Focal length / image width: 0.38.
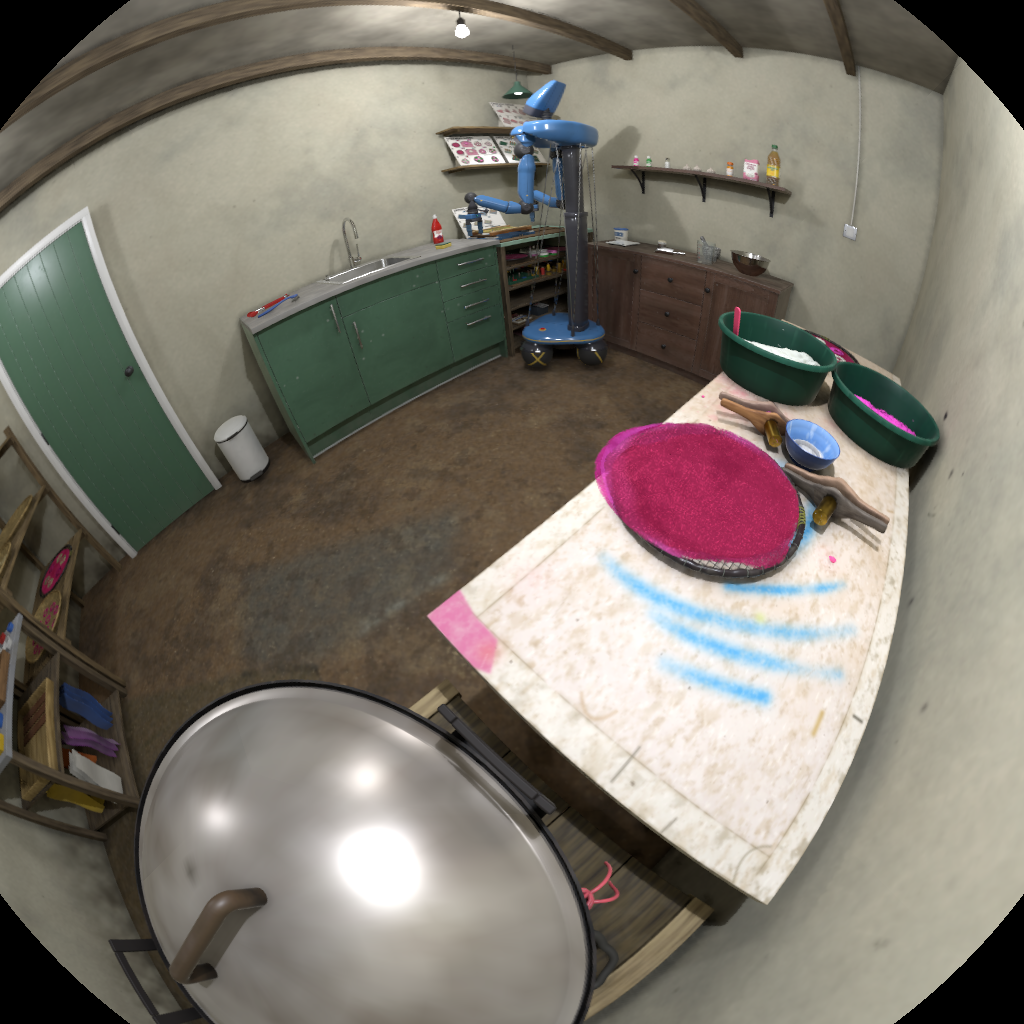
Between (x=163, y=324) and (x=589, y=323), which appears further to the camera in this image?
(x=589, y=323)

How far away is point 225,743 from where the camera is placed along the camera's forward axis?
0.258m

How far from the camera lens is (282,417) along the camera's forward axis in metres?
2.306

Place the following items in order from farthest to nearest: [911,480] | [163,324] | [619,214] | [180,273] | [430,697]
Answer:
[619,214] → [163,324] → [180,273] → [911,480] → [430,697]

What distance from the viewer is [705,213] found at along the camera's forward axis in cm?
181.1

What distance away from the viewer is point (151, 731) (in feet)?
3.244

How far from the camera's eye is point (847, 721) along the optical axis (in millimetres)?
355

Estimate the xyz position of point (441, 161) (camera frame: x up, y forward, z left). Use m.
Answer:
(2.536, 1.936, 0.510)

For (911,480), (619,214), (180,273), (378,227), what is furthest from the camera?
(619,214)

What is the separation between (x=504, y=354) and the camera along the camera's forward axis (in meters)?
2.730

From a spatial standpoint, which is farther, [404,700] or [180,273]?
[180,273]

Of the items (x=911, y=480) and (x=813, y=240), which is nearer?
(x=911, y=480)

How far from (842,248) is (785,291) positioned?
52.8 centimetres

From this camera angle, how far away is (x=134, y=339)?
1.219 m

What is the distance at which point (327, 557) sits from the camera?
1607 mm

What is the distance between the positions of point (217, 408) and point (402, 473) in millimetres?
1412

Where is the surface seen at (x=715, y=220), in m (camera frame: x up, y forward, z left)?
(1.948, 1.797, -1.360)

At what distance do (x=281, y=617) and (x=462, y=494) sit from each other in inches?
39.52

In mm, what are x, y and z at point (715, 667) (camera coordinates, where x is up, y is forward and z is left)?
(-220, 462, -288)

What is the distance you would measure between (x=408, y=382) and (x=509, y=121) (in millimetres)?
2273

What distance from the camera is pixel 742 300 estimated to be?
1721mm

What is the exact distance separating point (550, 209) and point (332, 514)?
3069 millimetres

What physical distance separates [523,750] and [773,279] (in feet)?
9.058
